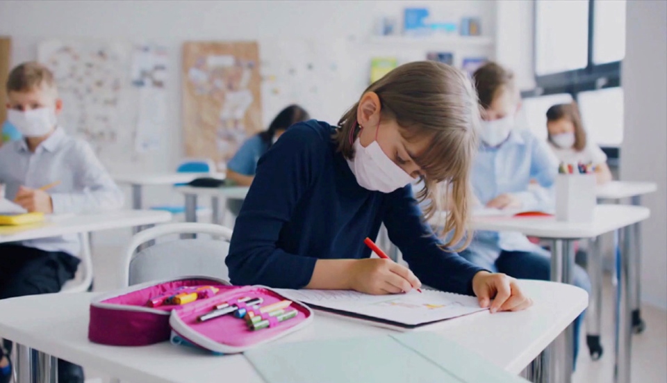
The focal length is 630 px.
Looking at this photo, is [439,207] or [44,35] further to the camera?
[44,35]

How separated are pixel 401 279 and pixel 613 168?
3544 mm

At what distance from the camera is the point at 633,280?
2.95m

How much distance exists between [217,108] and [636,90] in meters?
3.15

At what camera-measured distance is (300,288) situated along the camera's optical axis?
1009mm

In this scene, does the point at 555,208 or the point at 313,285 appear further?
the point at 555,208

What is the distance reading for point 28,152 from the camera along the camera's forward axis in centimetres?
225

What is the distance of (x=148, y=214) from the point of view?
75.2 inches

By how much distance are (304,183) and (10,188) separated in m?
1.56

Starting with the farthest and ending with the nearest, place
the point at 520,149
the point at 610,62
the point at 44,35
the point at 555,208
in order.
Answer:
the point at 44,35
the point at 610,62
the point at 520,149
the point at 555,208

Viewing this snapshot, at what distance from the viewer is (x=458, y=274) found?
1.11 metres

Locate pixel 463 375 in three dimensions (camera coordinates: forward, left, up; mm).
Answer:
(635, -130, -185)

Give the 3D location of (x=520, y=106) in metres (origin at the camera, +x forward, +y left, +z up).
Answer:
(2.35, -0.69, 0.32)

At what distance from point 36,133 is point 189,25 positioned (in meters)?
3.21

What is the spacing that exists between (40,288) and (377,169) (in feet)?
3.82

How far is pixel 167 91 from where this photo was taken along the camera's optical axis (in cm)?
523

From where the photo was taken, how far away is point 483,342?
765 millimetres

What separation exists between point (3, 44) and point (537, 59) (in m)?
4.27

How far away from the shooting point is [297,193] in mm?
1109

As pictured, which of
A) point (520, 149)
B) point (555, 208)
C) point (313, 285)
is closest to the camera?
point (313, 285)

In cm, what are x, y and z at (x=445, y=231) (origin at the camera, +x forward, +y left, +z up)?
(113, -20, -7)

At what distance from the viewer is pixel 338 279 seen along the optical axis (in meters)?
0.99

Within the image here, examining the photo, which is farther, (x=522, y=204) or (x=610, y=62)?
(x=610, y=62)
